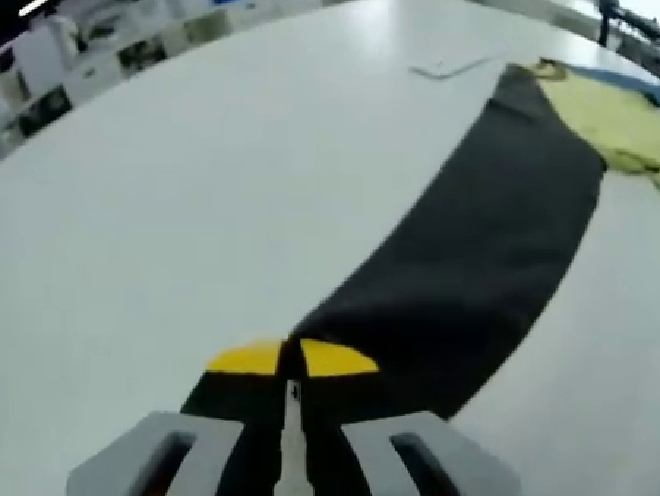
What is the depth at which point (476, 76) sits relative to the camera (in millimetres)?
319

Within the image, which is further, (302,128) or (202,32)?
(202,32)

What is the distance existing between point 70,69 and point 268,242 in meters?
2.159

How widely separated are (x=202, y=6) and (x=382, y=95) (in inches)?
83.45

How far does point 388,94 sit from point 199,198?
22.2 centimetres

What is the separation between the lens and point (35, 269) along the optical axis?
0.190 metres

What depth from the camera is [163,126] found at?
1.057 ft

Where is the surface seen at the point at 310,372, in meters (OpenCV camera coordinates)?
(-0.005, 0.038, 0.090)

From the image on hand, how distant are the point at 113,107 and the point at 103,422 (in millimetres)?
539

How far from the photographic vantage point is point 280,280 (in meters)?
0.172

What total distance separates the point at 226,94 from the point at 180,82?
0.518ft

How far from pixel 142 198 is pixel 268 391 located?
228 mm

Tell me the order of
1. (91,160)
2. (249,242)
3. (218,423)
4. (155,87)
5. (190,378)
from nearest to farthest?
(218,423), (190,378), (249,242), (91,160), (155,87)

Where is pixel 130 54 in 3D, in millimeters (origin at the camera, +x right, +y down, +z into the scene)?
(-2718, -2645, 3027)

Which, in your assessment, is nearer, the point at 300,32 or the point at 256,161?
the point at 256,161

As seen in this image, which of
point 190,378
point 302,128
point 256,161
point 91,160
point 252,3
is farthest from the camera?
point 252,3

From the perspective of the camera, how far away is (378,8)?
0.658 metres

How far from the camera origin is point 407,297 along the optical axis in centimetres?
15.0

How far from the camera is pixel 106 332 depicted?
6.06 inches

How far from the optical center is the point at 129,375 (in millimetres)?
137

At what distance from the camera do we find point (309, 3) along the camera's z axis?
178.9 cm

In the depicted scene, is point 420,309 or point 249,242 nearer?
point 420,309

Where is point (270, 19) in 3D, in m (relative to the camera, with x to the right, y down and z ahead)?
(-0.374, -1.580, 1.707)
